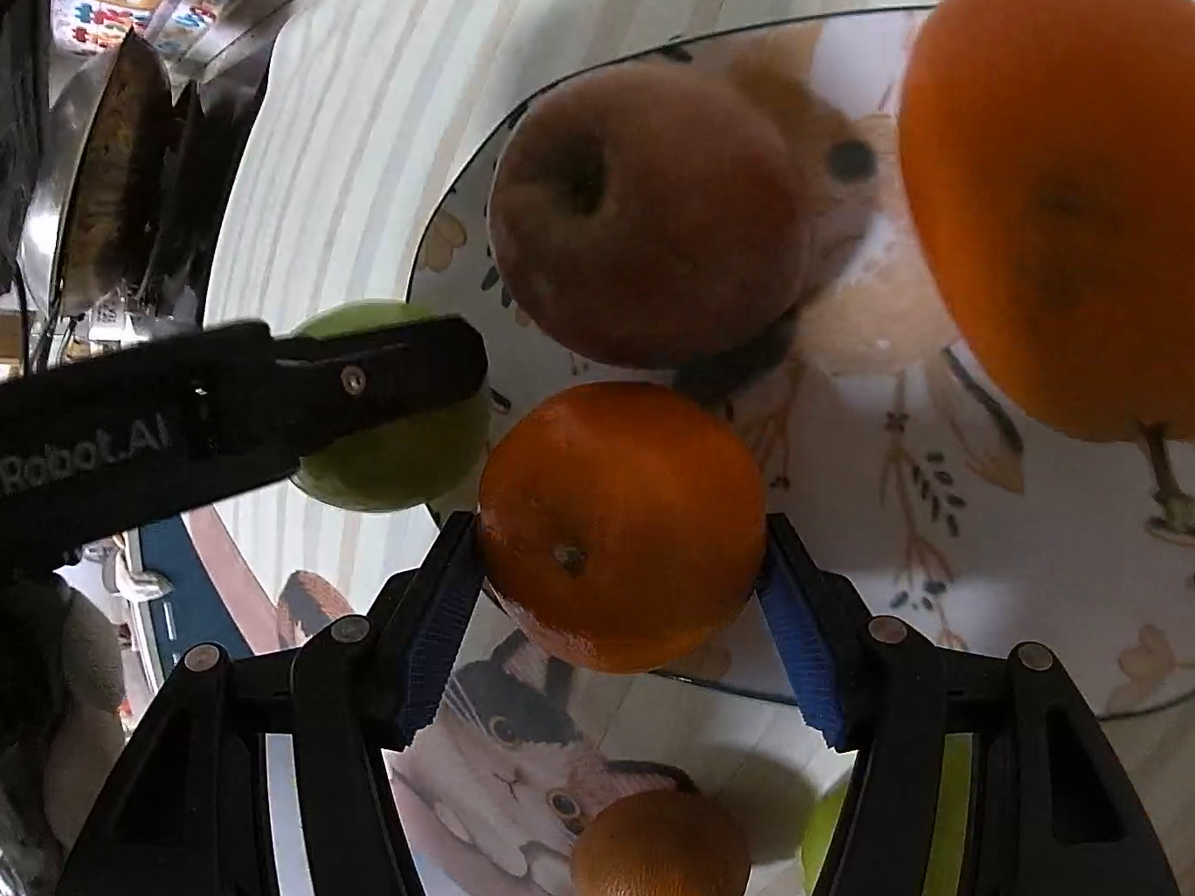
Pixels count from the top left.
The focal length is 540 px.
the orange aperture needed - 55 millimeters
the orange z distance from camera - 90 millimeters
